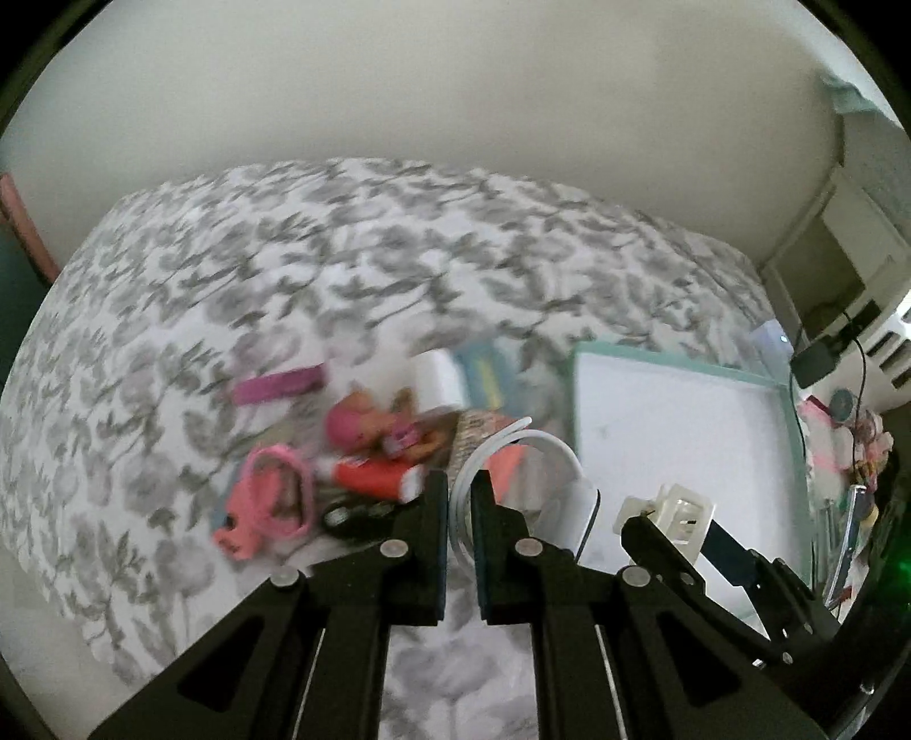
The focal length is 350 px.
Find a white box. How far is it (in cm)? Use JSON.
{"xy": [439, 378], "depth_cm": 22.2}
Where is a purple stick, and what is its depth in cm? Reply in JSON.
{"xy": [279, 384], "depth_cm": 24.7}
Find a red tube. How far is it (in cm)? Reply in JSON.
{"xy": [376, 476], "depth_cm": 20.0}
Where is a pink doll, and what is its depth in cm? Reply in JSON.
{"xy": [365, 424], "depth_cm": 21.5}
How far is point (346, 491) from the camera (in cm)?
22.6
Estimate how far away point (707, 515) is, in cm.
14.0
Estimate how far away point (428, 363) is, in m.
0.229
